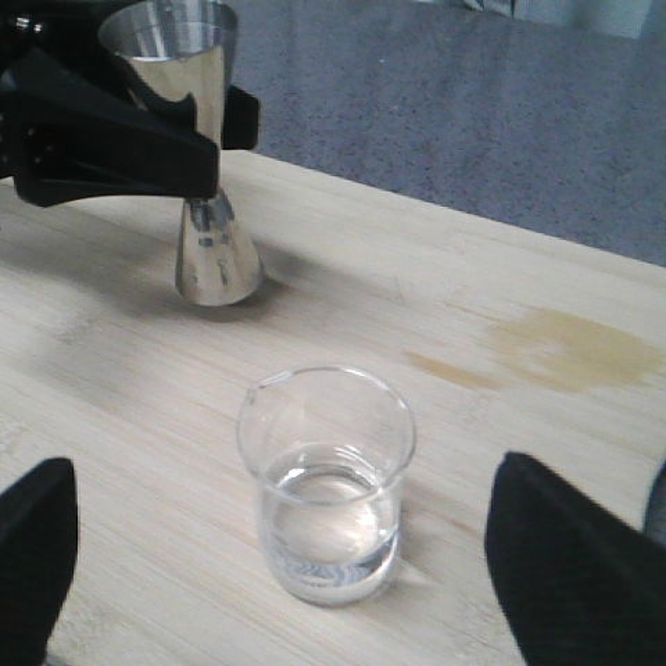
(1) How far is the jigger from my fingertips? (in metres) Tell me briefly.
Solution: It measures 0.183 m.
